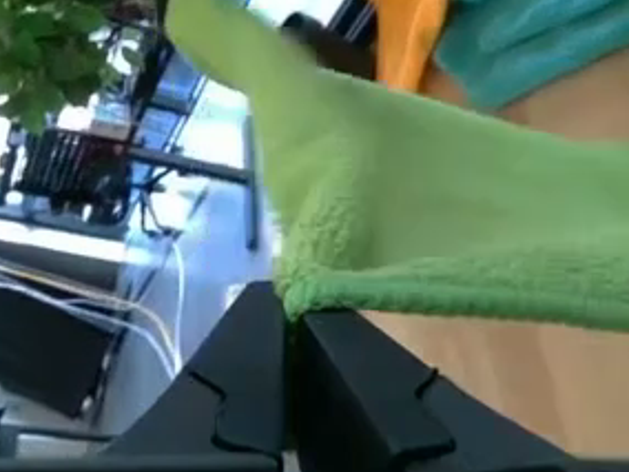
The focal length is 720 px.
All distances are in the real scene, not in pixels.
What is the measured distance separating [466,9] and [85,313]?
462.6 cm

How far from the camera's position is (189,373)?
0.075 m

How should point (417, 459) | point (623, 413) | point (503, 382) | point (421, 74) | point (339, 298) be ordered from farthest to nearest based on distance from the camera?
point (421, 74) → point (503, 382) → point (623, 413) → point (339, 298) → point (417, 459)

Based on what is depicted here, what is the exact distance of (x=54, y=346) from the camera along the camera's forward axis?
4677 millimetres

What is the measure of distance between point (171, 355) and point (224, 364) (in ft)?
13.301

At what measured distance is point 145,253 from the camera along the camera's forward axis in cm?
486.8

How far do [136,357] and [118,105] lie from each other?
2.378 meters

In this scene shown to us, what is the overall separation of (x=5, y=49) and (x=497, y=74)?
421 millimetres

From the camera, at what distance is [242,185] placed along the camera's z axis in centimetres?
363.8

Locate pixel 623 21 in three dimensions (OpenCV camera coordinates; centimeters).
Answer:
(19.5, -13.8, 48.0)

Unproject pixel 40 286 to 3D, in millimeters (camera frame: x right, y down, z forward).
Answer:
(-1894, 357, 4774)

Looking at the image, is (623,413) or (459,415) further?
(623,413)

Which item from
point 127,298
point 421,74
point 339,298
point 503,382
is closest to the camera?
point 339,298

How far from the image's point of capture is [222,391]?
71 millimetres

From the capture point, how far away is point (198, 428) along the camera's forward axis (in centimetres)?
6.4

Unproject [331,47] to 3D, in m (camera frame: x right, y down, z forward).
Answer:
(0.015, -0.197, 0.751)

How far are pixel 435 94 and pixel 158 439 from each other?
0.649 metres

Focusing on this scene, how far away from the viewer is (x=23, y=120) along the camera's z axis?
63.9cm

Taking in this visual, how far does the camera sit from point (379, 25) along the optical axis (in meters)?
0.751

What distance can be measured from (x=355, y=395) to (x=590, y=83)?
49.6 centimetres

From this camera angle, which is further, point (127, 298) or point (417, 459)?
point (127, 298)

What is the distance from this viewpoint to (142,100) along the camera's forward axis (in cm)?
265.9

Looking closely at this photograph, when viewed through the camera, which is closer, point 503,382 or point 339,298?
point 339,298
